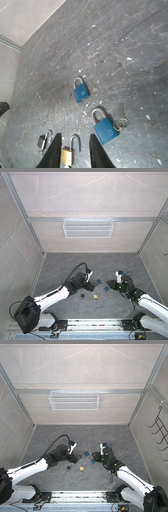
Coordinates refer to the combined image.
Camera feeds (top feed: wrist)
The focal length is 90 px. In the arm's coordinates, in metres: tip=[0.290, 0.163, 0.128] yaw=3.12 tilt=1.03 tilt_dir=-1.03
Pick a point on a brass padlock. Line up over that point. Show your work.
Brass padlock: at (67, 156)
Spot straight below the gripper: (113, 129)
Gap right in the image ≈ -0.121 m
Gap up in the image ≈ -0.063 m
Image right, in the arm's axes = (cos(yaw), sin(yaw)) = (cos(3.12), sin(3.12)) = (-1.000, 0.022)
Image up, in the arm's axes = (-sin(yaw), cos(yaw)) = (-0.022, -1.000)
Move = gap right × image right + gap up × image up = -0.121 × (-1.000, 0.022) + (-0.063) × (-0.022, -1.000) = (0.122, 0.060) m
New position = tip + move = (0.290, 0.163) + (0.122, 0.060) = (0.412, 0.223) m
Distance to move = √(0.122² + 0.060²) = 0.136 m
Lined up before moving (within 0.02 m)? 0.136 ≥ 0.02, so no
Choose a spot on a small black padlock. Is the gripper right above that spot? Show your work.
Small black padlock: at (42, 141)
Spot straight below the gripper: (113, 129)
Gap right in the image ≈ -0.229 m
Gap up in the image ≈ -0.045 m
Image right, in the arm's axes = (cos(yaw), sin(yaw)) = (cos(3.12), sin(3.12)) = (-1.000, 0.022)
Image up, in the arm's axes = (-sin(yaw), cos(yaw)) = (-0.022, -1.000)
Move = gap right × image right + gap up × image up = -0.229 × (-1.000, 0.022) + (-0.045) × (-0.022, -1.000) = (0.230, 0.040) m
New position = tip + move = (0.290, 0.163) + (0.230, 0.040) = (0.520, 0.203) m
Distance to move = √(0.230² + 0.040²) = 0.233 m
Lined up (within 0.02 m)? 0.233 ≥ 0.02, so no
